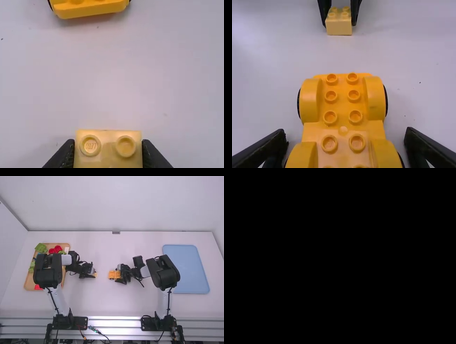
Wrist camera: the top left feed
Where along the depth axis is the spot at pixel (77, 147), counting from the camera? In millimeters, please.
Close to 89 mm.
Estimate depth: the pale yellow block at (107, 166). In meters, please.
About 0.08 m.
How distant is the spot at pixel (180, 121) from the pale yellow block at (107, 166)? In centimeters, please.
Estimated: 5 cm.
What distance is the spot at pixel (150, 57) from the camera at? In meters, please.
That's 0.13 m.
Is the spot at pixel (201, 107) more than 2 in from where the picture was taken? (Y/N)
Y.
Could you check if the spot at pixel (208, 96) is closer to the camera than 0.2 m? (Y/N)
Y.
